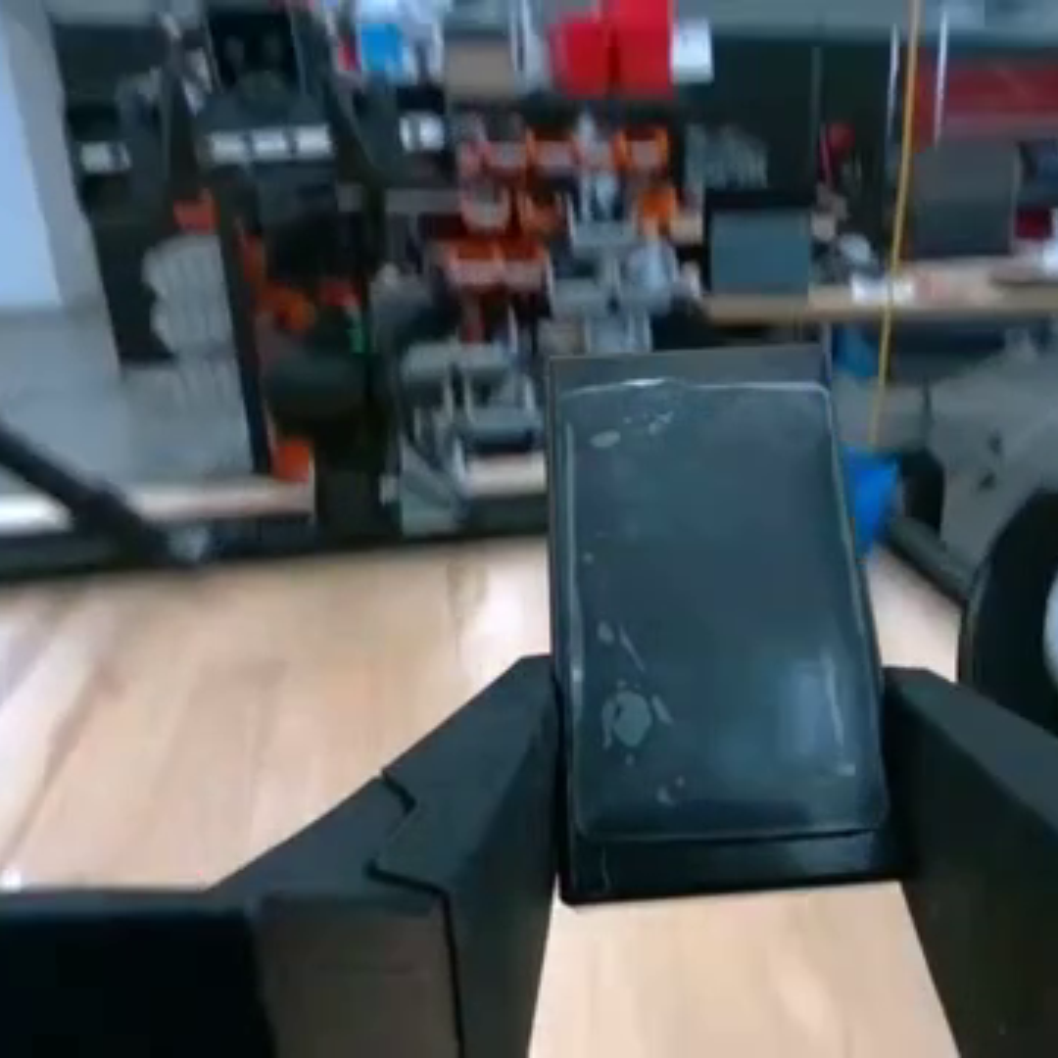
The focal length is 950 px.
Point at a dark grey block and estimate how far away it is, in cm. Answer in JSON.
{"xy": [709, 621], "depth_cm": 9.8}
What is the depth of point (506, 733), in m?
0.083
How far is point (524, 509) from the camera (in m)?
0.702
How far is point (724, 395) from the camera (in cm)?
10.8
